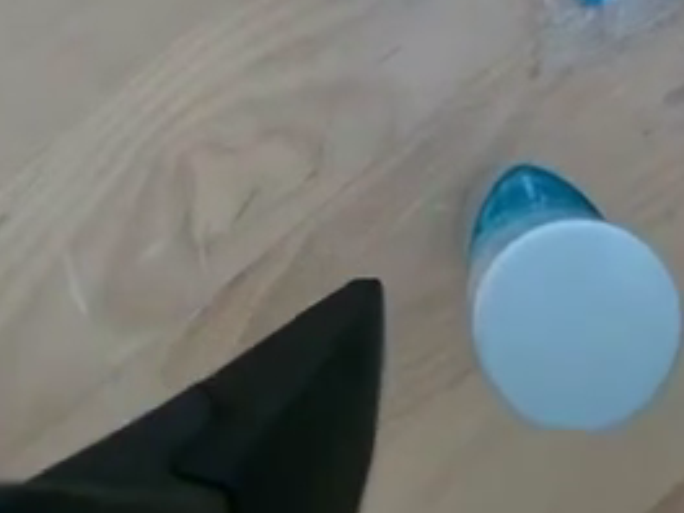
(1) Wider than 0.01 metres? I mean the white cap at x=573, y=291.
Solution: Yes
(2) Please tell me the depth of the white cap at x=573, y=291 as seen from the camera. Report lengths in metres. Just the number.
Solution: 0.099
